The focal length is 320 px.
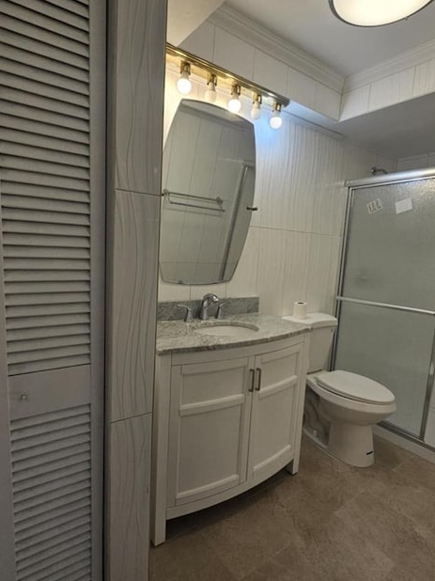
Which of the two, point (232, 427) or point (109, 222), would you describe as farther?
point (232, 427)

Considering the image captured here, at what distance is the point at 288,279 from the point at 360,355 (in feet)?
2.97

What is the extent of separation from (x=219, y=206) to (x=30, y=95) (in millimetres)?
1152

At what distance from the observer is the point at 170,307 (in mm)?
1690

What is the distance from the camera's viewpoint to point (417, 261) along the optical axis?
88.0 inches

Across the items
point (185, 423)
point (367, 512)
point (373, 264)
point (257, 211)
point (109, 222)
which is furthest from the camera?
point (373, 264)

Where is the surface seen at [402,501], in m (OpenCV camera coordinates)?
(0.95, 1.09, 1.63)

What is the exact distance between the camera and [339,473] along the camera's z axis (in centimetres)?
182

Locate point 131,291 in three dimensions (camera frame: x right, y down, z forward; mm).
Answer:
(-252, 4, 924)

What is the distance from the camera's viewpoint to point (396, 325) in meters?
2.33

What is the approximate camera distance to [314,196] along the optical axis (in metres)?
2.30

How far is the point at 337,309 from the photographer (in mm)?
2628

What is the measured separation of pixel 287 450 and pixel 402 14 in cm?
203

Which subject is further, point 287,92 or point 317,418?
point 317,418

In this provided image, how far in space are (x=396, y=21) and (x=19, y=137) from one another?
1511 millimetres

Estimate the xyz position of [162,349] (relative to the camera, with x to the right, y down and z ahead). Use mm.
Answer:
(-206, 218, 1175)

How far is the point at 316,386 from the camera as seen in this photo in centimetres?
197

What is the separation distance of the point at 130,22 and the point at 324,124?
165 centimetres

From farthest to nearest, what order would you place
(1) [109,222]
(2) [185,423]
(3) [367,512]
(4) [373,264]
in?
(4) [373,264], (3) [367,512], (2) [185,423], (1) [109,222]

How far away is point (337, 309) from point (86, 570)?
2272 mm

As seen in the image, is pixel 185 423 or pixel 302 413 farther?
pixel 302 413

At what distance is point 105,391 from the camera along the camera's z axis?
96cm

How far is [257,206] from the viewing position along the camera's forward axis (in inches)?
78.8
